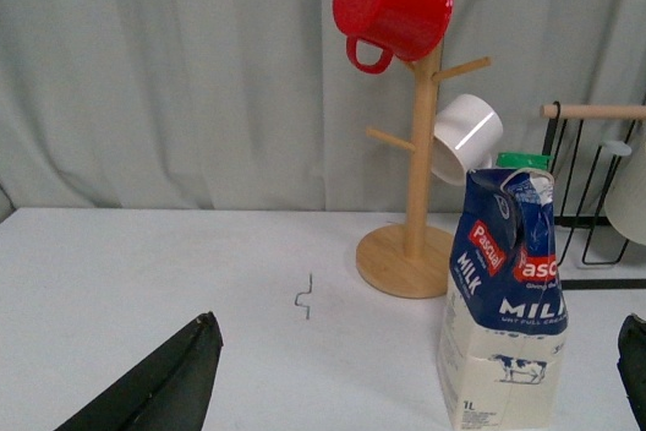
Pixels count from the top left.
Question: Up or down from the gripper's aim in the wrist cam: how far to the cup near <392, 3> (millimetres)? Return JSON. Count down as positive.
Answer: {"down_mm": -28}

